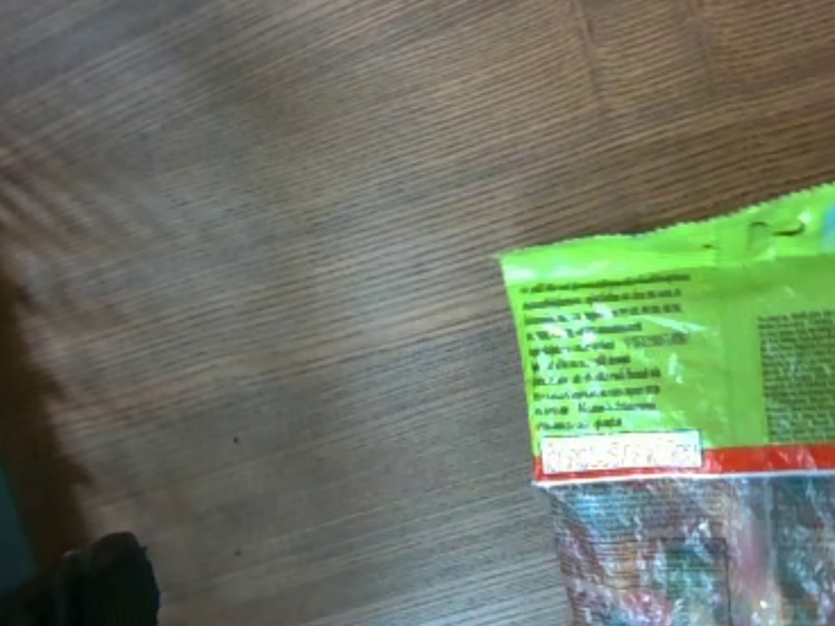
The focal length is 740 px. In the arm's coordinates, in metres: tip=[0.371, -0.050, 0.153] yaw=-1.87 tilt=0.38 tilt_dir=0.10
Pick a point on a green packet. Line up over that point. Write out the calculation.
Green packet: pixel (743, 336)
Spot straight below the gripper: (590, 379)
Gap right in the image ≈ 0.046 m
Gap up in the image ≈ 0.015 m
Image right, in the arm's axes = (cos(yaw), sin(yaw)) = (cos(-1.87), sin(-1.87)) = (-0.295, -0.956)
Image up, in the arm's axes = (-sin(yaw), cos(yaw)) = (0.956, -0.295)
Move = gap right × image right + gap up × image up = 0.046 × (-0.295, -0.956) + 0.015 × (0.956, -0.295) = (0.001, -0.048) m
New position = tip + move = (0.371, -0.050) + (0.001, -0.048) = (0.372, -0.098) m
Distance to move = √(0.001² + (-0.048)²) = 0.048 m
Lined up before the move (within 0.02 m)? 0.048 ≥ 0.02, so no
